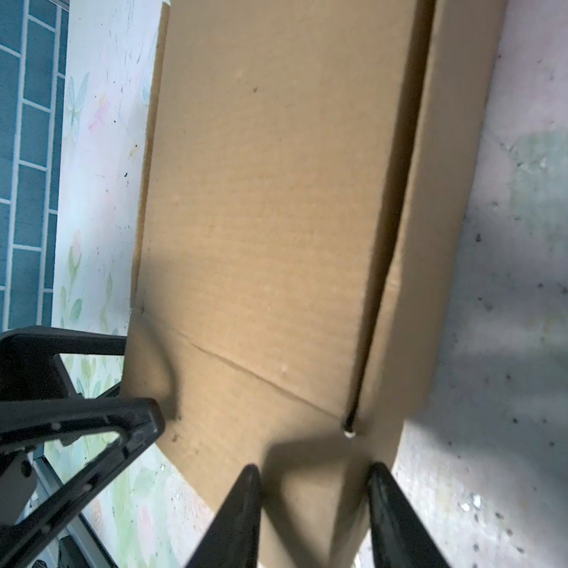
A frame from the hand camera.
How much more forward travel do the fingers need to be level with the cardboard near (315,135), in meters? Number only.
0.040
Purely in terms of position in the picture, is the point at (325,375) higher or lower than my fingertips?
Higher
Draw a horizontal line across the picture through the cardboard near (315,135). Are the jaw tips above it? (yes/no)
No
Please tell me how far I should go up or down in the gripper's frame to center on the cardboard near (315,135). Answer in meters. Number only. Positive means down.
-0.085
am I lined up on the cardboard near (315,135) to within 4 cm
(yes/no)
No
